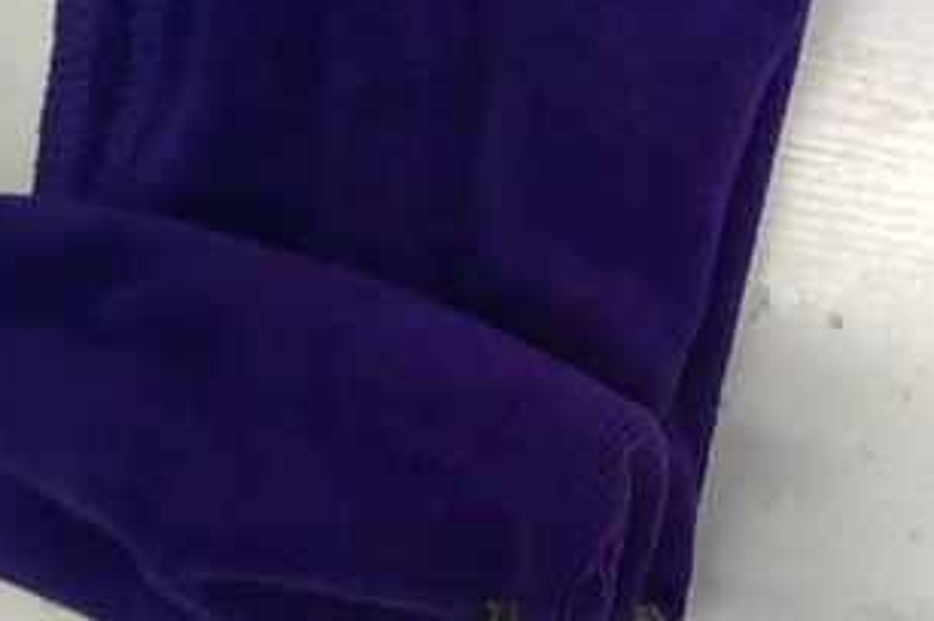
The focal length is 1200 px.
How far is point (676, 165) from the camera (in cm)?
21.4
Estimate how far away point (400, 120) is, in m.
0.224
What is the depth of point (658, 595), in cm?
22.9
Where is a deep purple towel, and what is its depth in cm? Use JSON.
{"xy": [339, 345], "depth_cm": 20.2}
